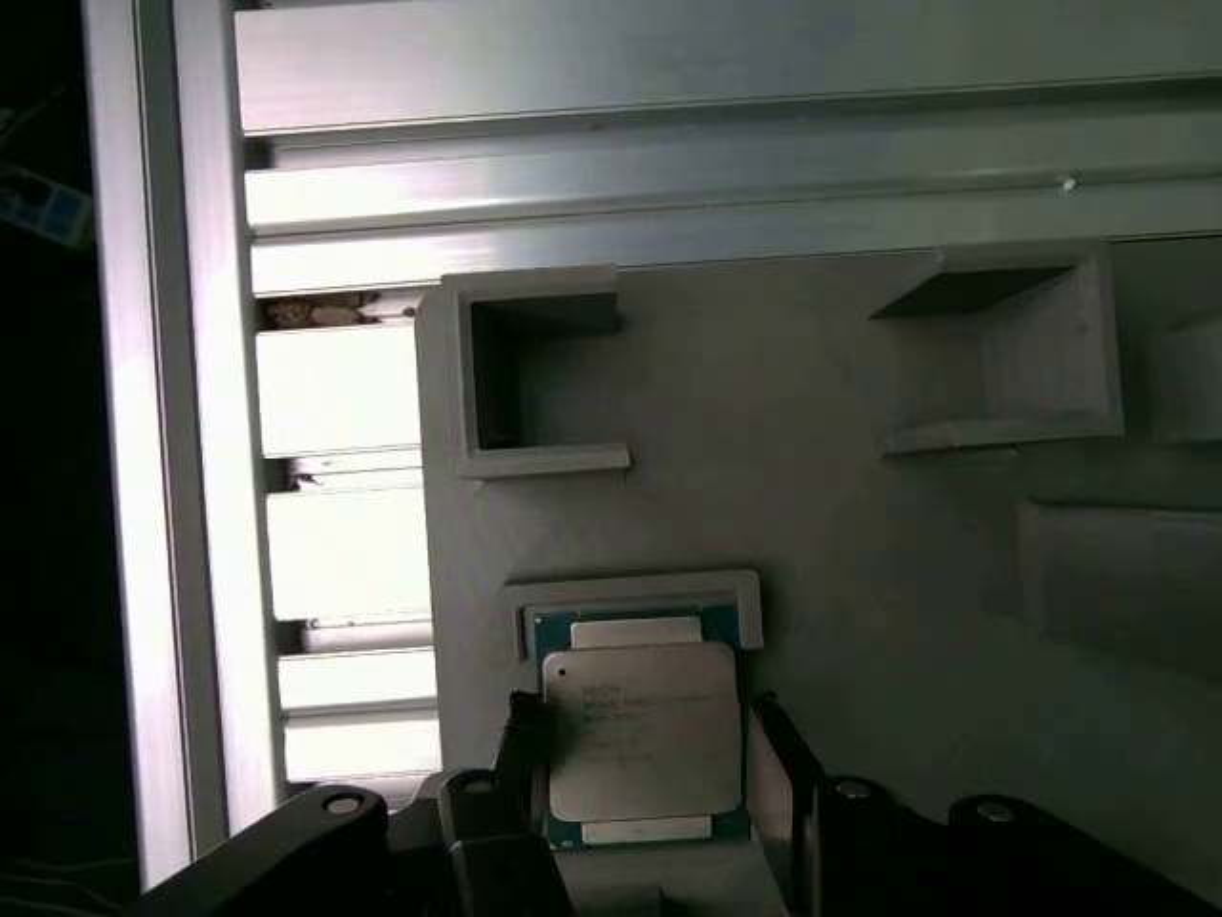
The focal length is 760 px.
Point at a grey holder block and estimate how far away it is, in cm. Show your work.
Position in the image: (1007, 333)
Edge pixels: (903, 353), (1114, 335)
Apparent size = sqrt((1114 - 903)^2 + (353 - 335)^2) = 212 px
Physical size ≈ 4.6 cm
Distance from the camera = focal length * physical size / apparent size = 760 * 4.6 / 212 = 16.5 cm
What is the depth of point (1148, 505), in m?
0.180
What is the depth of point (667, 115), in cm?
18.6
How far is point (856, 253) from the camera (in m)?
0.187
